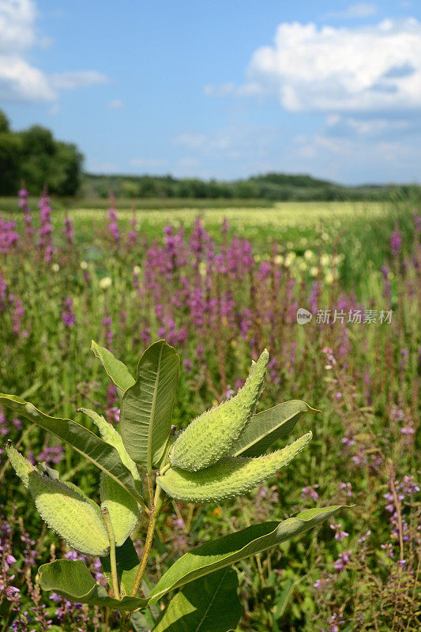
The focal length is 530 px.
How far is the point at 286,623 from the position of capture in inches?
79.2

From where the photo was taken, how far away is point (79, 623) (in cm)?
168

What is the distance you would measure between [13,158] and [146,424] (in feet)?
193

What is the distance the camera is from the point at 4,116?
5688 centimetres

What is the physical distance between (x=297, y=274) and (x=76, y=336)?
14.4ft

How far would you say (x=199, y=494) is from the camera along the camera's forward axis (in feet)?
2.65

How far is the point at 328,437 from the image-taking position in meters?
2.72

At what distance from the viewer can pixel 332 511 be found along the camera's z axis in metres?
0.79

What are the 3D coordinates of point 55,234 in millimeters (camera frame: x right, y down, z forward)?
(-3221, -1701, 11102)

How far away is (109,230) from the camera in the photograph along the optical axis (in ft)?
15.3

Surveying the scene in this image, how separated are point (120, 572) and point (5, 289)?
3.26 meters

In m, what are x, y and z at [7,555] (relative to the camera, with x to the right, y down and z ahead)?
(-0.58, 0.68, 1.52)

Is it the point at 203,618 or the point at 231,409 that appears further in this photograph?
the point at 203,618

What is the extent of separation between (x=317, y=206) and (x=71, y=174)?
38644 mm

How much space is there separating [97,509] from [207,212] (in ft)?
70.7

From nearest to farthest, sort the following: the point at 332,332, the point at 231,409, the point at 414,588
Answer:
the point at 231,409, the point at 414,588, the point at 332,332

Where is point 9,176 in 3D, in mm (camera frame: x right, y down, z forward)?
(-20043, -13873, 53094)

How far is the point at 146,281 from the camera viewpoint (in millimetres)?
4312

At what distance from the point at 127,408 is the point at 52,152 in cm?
6544

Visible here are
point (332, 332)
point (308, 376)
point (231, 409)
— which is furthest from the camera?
point (308, 376)

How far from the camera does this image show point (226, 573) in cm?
98

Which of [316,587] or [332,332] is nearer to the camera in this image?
[316,587]

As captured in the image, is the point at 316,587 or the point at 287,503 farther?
the point at 287,503
